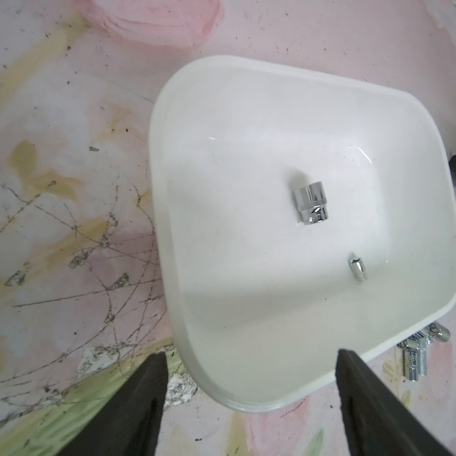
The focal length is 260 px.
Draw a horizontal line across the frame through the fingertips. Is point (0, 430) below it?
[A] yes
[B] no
A
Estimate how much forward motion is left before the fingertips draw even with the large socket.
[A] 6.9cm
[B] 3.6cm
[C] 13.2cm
C
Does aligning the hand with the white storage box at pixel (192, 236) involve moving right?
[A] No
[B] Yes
A
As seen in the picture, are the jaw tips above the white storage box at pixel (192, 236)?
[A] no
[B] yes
A
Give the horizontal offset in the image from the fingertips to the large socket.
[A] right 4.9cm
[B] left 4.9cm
A
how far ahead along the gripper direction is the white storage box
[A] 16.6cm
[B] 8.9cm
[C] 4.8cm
B
